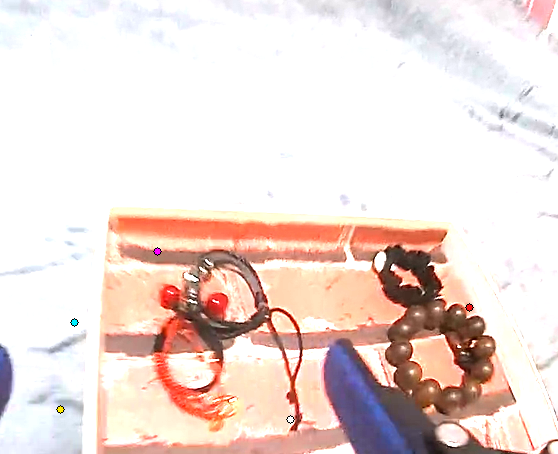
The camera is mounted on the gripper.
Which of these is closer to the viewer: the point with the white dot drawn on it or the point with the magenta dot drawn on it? The point with the white dot drawn on it.
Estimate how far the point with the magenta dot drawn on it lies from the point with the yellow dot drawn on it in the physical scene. 5.9 inches.
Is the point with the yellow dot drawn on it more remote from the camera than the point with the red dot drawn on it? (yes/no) No.
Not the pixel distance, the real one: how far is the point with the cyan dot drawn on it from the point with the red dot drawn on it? 13.4 inches.
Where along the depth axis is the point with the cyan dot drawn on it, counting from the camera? 10.6 inches.
